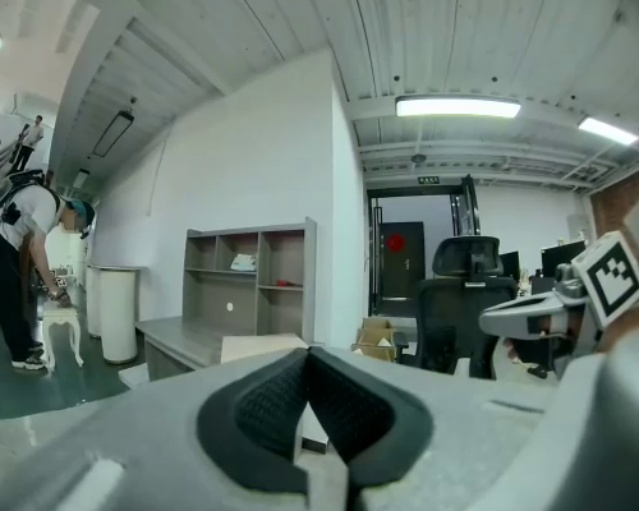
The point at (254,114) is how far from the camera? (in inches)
~47.9in
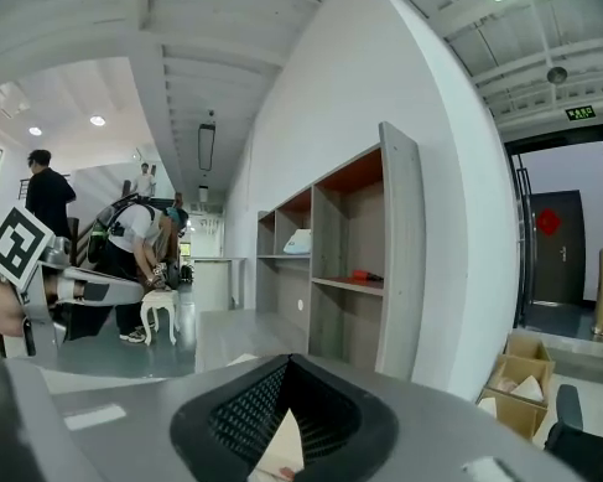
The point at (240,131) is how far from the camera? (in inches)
~96.7in
